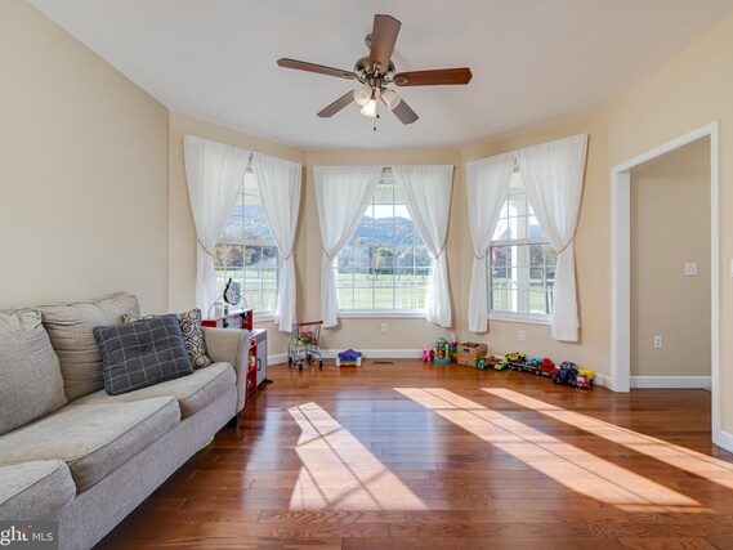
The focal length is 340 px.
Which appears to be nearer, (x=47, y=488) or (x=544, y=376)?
(x=47, y=488)

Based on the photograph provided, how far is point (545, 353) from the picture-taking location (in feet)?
12.2

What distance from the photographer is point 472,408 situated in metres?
2.76

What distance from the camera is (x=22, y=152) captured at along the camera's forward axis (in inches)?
83.3

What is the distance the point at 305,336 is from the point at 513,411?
244cm

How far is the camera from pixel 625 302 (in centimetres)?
308

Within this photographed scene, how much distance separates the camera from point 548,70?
262 cm

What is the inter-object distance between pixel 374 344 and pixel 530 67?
3.40 meters

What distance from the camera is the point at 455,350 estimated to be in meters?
4.26

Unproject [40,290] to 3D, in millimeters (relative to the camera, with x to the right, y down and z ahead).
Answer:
(-2053, 98, 2226)

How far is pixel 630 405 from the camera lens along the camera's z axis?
277 centimetres

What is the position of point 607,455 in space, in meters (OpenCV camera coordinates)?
(1.49, 1.12, 2.01)

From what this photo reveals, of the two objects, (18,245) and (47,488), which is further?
(18,245)

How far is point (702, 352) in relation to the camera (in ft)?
10.3

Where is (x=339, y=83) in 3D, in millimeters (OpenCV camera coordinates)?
(-218, -1609, 2834)

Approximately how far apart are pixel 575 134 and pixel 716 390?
8.59 feet

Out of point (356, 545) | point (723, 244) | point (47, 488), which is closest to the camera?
point (47, 488)

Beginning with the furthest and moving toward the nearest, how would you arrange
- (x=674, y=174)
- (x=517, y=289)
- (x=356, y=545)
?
(x=517, y=289), (x=674, y=174), (x=356, y=545)

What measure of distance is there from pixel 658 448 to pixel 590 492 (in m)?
0.82

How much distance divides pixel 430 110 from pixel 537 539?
332 centimetres

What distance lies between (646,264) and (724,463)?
1.85 m

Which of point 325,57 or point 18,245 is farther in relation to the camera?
point 325,57

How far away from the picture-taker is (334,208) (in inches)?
174
